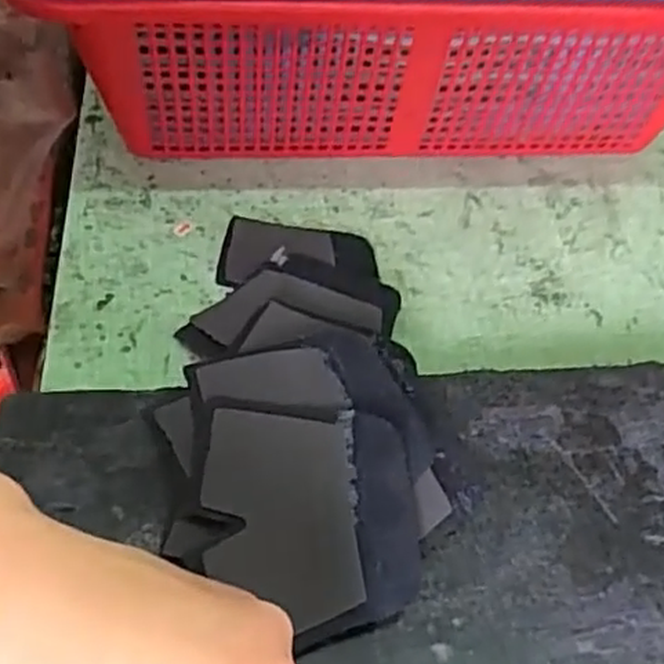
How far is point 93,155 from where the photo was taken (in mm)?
458

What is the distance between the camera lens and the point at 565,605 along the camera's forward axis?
0.954 ft

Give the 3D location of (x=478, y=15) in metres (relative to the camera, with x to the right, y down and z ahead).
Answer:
(0.067, -0.145, 0.370)

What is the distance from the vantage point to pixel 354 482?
29.2 cm

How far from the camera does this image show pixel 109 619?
201 millimetres

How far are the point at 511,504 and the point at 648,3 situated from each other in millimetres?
241

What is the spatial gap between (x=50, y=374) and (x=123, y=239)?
0.291 ft

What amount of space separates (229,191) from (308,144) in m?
0.052

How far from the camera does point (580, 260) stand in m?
0.440

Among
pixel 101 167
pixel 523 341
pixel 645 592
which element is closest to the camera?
pixel 645 592

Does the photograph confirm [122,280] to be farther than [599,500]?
Yes

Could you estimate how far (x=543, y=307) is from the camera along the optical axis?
1.361 ft

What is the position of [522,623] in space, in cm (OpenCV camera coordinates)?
(6.9, 10.5, 28.5)

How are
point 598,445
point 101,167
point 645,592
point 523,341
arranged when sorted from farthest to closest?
1. point 101,167
2. point 523,341
3. point 598,445
4. point 645,592

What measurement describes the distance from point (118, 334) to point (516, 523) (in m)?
0.201

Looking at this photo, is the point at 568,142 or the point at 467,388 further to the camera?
the point at 568,142

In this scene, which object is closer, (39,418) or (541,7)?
(39,418)

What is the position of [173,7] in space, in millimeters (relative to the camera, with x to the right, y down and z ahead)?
(-67, -136, 339)

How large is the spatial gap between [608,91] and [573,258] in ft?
0.306

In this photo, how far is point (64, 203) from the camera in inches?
17.37

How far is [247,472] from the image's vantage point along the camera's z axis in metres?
0.292

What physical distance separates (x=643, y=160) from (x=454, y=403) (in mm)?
254

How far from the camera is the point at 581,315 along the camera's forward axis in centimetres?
41.3
